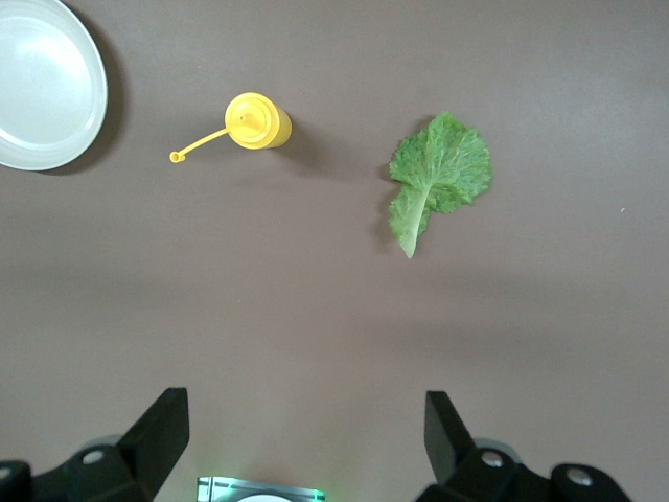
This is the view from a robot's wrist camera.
1. For the fingers to point straight at the green lettuce leaf, how much horizontal and vertical travel is needed?
Move the gripper 13.8cm to the right and 12.8cm up.
2. How far forward along the tool axis does the green lettuce leaf sit relative to the gripper's fingertips?
33.6cm more.
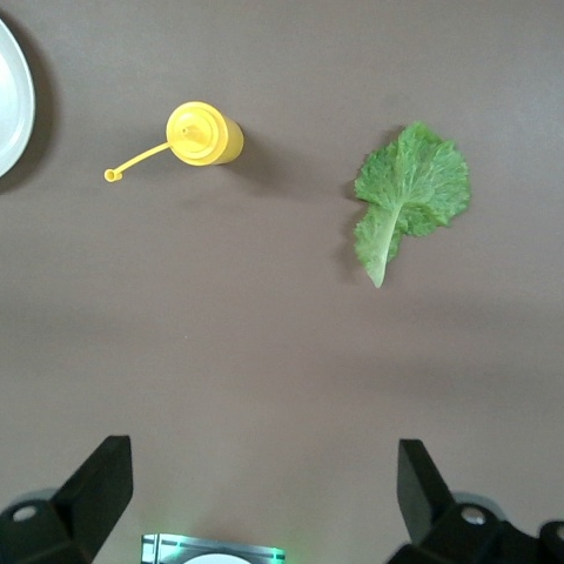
3. For the fingers to point straight at the lettuce leaf, how much horizontal and vertical travel is needed?
Move the gripper 13.3cm to the right and 13.0cm up.
4. How far forward along the tool axis does the yellow squeeze bottle sit relative to the gripper's fingertips?
19.8cm more.
